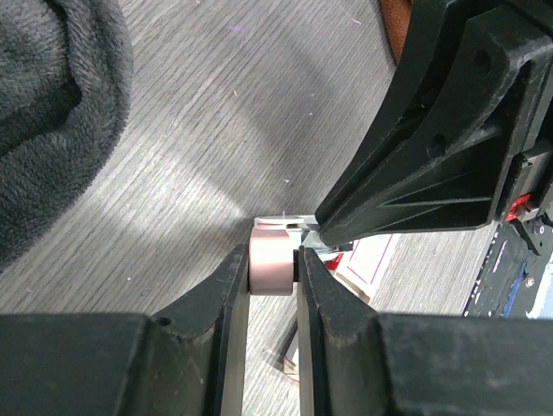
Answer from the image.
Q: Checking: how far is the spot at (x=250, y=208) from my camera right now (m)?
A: The depth is 0.199 m.
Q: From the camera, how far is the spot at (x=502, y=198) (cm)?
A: Its depth is about 14.7 cm.
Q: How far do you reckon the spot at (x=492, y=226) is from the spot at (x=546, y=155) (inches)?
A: Roughly 9.6 in.
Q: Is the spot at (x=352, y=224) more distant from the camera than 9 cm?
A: yep
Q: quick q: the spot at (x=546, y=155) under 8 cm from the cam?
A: nope
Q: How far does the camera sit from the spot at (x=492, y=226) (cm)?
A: Close to 34.6 cm.
